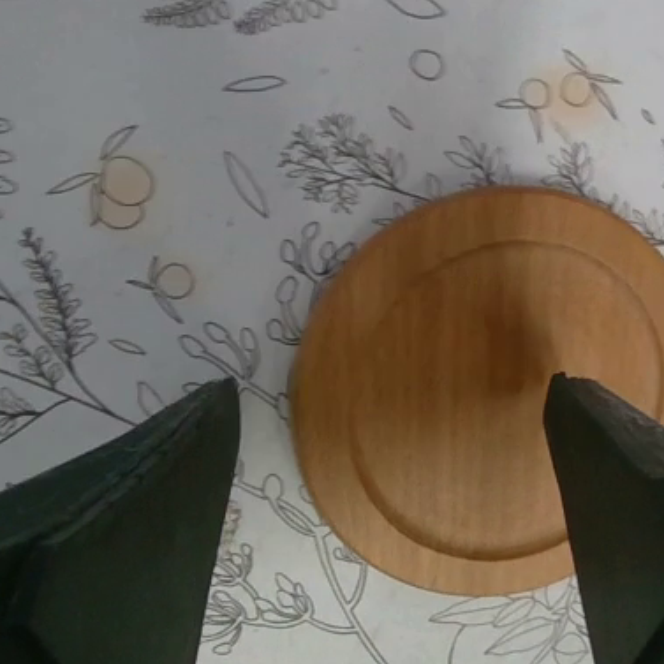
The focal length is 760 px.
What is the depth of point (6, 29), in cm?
13.1
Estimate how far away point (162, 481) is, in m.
0.097
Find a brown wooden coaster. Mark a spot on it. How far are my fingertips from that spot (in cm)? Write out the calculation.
Where the fingertips would meet: pixel (399, 394), depth ≈ 14.9 cm
Brown wooden coaster: pixel (508, 289), depth ≈ 15.4 cm
Forward = object depth − fingertip depth = 15.4 − 14.9 = 0.5 cm
Right of the fingertips ≈ 2.2 cm
Down from the fingertips ≈ -2.1 cm
Distance = √(forward² + right² + down²) = √(0.5² + 2.2² + (-2.1)²) = 3.1 cm
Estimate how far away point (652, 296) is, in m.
0.161
